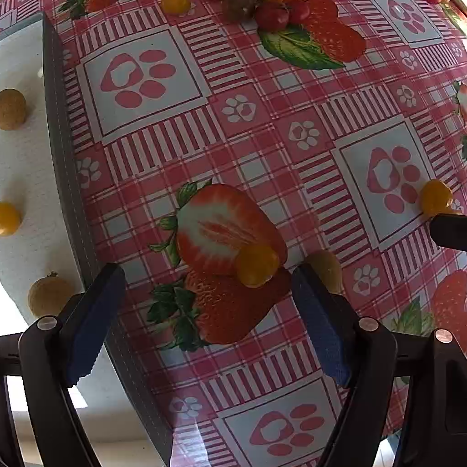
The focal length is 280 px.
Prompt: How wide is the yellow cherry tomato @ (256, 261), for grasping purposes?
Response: Roughly 0.022 m.

